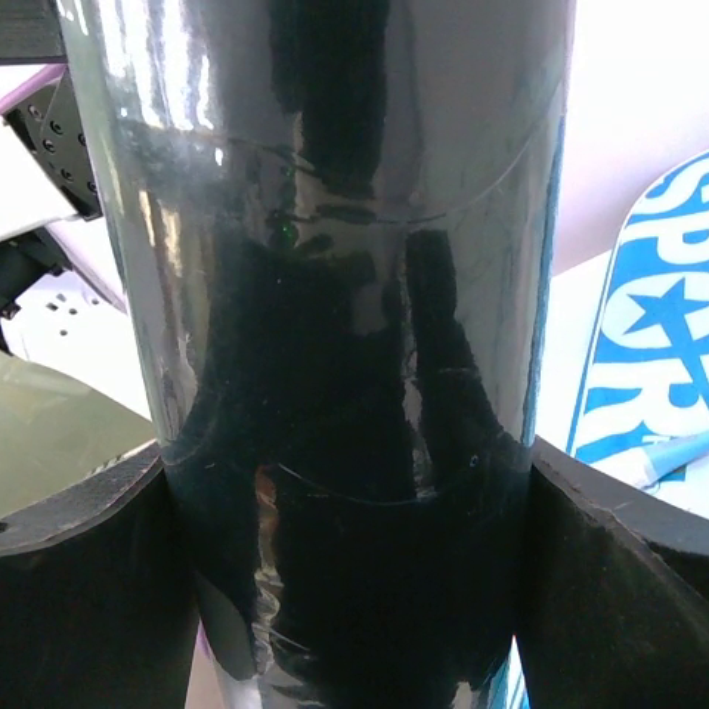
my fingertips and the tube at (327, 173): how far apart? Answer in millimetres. 96 millimetres, roughly.
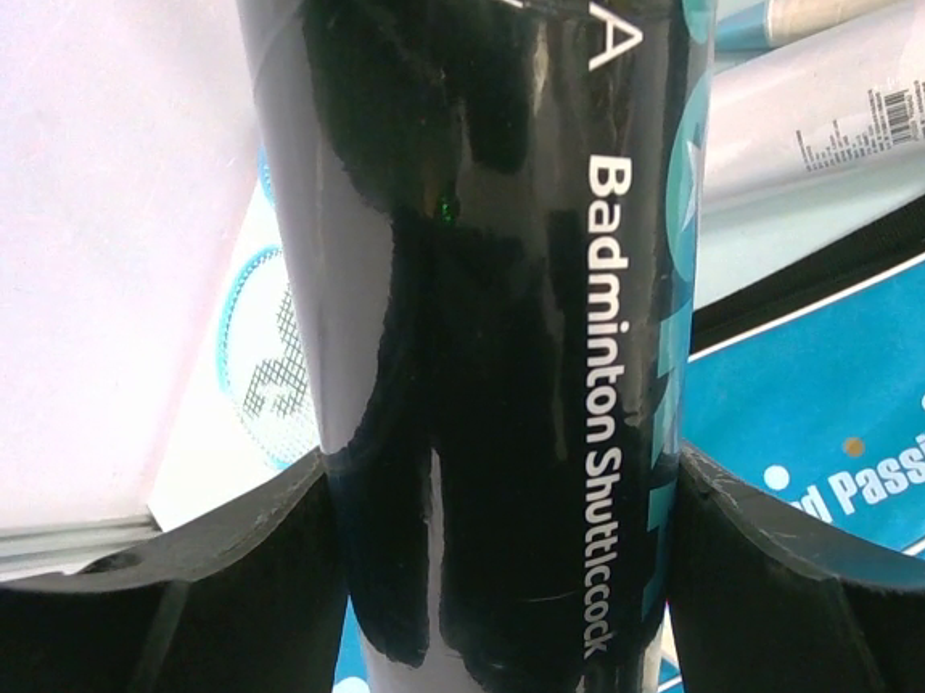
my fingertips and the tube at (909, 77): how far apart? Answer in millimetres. 227 millimetres, roughly.
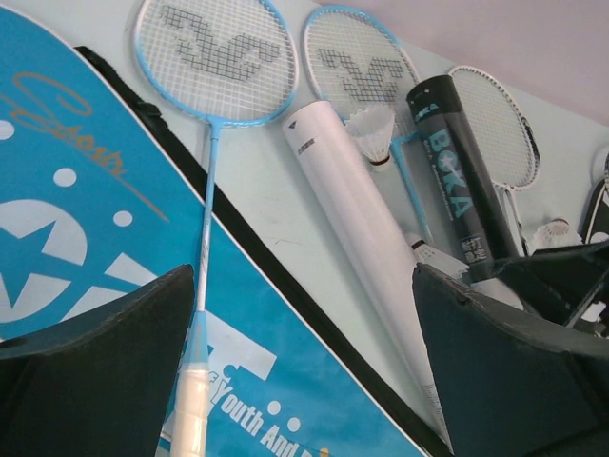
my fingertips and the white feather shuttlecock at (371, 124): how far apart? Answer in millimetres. 343 millimetres, roughly.
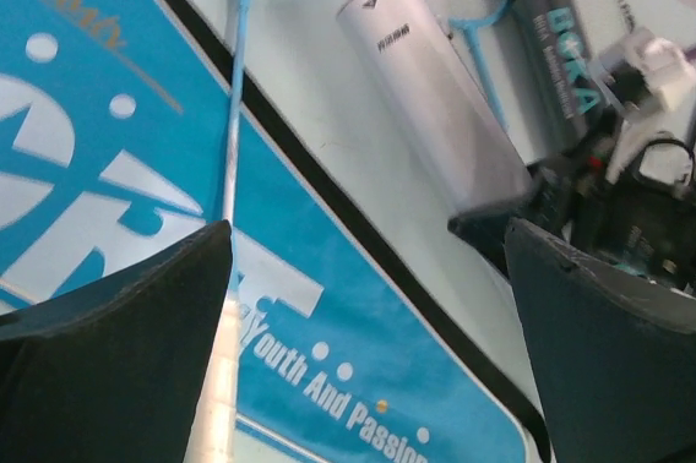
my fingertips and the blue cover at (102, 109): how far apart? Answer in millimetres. 259 millimetres, roughly.
